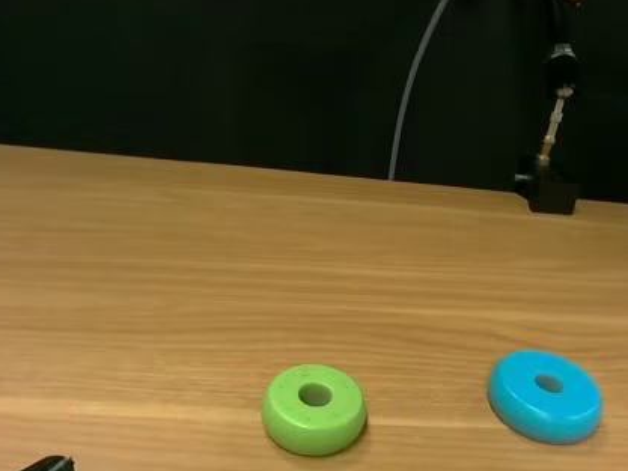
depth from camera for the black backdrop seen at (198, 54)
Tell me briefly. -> 670 millimetres, roughly.
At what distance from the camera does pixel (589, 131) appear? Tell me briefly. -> The depth is 716 millimetres.
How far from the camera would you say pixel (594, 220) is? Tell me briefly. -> 584 millimetres.
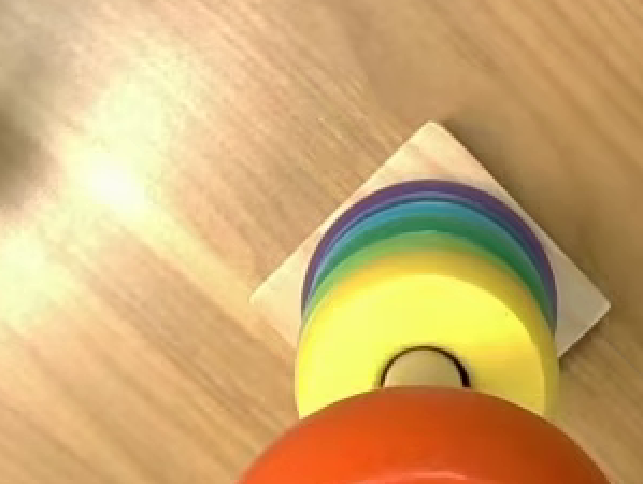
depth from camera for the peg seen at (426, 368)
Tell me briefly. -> 151 millimetres, roughly.
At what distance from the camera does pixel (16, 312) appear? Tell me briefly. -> The depth is 303 millimetres.
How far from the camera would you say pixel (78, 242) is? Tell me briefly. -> 299 millimetres.
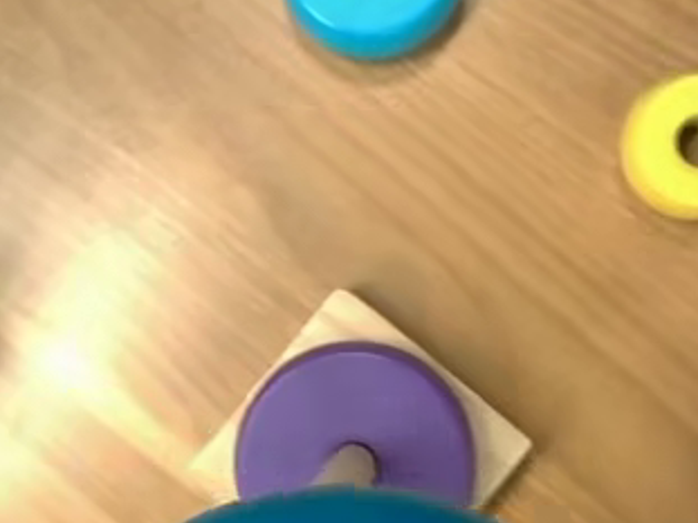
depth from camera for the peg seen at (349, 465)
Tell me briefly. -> 245 millimetres, roughly.
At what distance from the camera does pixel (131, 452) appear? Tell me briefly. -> The depth is 312 millimetres.
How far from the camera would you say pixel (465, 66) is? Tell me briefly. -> 315 millimetres.
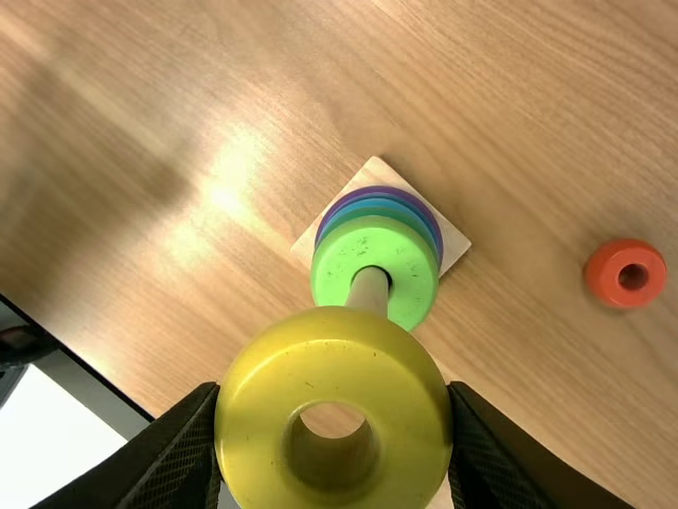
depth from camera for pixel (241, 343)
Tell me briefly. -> 311 millimetres, roughly.
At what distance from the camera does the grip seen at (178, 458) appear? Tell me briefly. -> The depth is 70 millimetres.
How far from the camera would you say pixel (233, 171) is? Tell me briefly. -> 287 millimetres.
